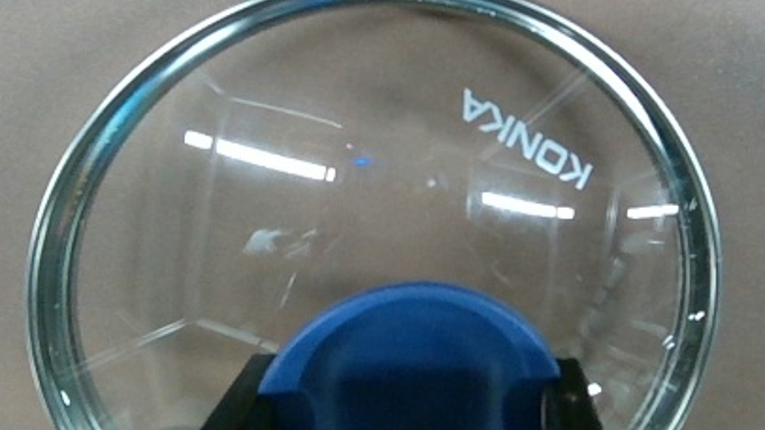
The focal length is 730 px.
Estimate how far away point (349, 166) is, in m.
0.202
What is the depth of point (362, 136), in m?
0.199
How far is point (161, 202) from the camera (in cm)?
20.3
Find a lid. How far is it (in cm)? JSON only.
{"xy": [355, 134], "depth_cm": 19.9}
